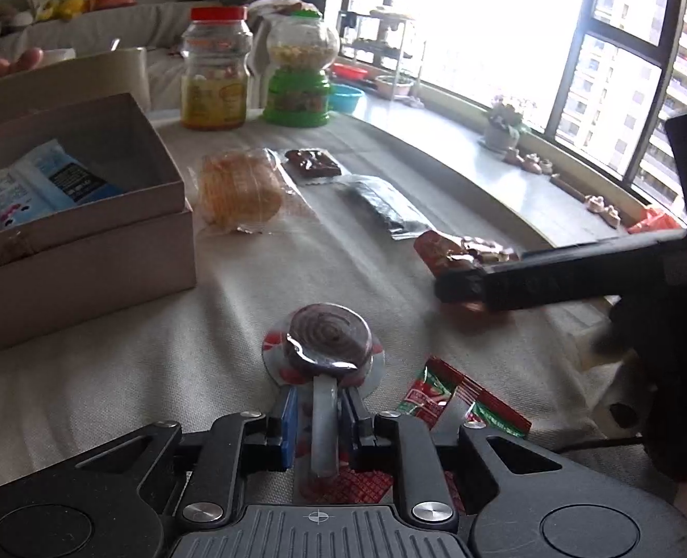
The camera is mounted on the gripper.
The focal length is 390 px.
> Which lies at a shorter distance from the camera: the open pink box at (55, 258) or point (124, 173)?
the open pink box at (55, 258)
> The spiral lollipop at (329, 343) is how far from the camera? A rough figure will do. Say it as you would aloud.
six inches
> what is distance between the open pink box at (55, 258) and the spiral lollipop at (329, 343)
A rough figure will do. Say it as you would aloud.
five inches
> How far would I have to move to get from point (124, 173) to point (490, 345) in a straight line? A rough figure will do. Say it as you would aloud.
twelve inches
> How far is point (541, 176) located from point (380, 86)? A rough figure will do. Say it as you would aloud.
sixty-four inches
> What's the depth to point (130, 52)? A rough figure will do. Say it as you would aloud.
twelve inches
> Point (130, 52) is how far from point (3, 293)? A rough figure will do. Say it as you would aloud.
twelve inches
